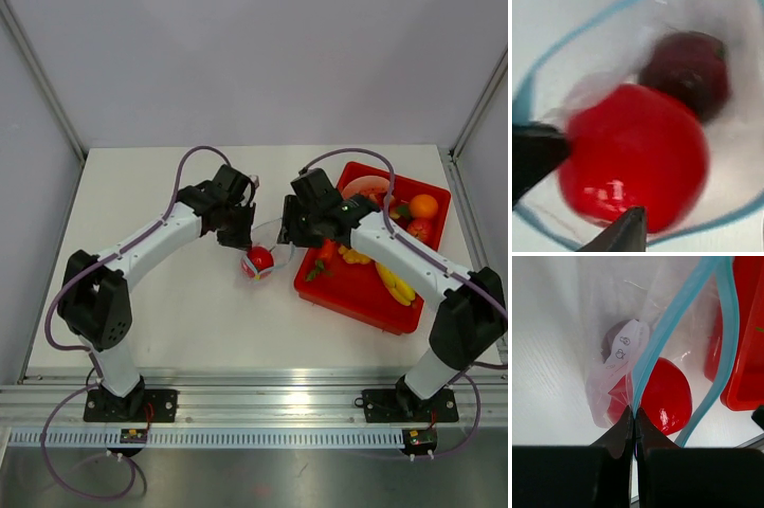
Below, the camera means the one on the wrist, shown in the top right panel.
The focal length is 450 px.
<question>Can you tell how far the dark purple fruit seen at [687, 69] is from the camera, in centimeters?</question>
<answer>The dark purple fruit seen at [687, 69] sits about 24.7 centimeters away.</answer>
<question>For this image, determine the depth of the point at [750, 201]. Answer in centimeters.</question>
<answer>30.4 centimeters or so.</answer>
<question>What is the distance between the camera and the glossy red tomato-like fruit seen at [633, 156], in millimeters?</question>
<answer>The camera is 203 millimeters from the glossy red tomato-like fruit seen at [633, 156].</answer>
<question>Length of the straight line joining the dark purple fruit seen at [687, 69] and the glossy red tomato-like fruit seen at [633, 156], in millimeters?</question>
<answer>They're about 68 millimeters apart.</answer>
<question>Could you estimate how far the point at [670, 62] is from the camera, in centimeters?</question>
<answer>Roughly 25.0 centimeters.</answer>
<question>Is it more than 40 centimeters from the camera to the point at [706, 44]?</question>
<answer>no</answer>
